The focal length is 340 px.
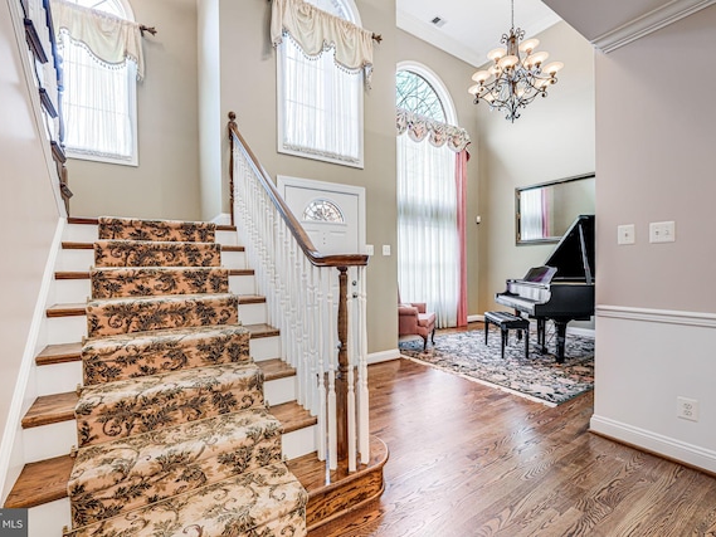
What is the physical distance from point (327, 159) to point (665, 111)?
2811 mm

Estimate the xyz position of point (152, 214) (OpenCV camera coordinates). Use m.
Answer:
(-2.27, -0.60, 3.69)

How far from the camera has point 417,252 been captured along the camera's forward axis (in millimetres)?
5965

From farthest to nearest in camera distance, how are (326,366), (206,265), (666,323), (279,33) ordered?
(279,33), (206,265), (666,323), (326,366)

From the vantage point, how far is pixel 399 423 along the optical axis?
8.36 ft

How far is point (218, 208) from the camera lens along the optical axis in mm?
3301

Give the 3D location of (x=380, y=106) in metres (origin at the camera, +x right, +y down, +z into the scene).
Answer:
(0.27, -2.01, 4.28)

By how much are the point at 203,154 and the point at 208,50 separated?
1.03m

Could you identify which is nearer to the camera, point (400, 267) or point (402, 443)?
point (402, 443)

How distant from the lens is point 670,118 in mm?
2098

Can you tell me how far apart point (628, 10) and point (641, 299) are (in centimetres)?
171

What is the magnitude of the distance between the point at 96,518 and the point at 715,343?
10.1 feet

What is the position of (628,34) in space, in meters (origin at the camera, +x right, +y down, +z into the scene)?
(1.67, -1.45, 2.21)

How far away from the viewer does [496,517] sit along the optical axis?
161cm

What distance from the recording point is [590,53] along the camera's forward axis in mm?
5335

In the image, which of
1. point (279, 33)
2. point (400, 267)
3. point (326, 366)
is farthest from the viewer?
point (400, 267)

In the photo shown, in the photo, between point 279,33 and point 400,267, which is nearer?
point 279,33

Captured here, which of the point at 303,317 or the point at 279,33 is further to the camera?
the point at 279,33

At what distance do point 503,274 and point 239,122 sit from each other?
5323mm

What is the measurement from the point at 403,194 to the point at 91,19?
14.4 ft

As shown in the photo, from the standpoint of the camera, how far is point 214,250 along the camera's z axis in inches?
105

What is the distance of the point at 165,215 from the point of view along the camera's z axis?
12.4 feet

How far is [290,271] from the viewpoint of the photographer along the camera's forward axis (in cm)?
202
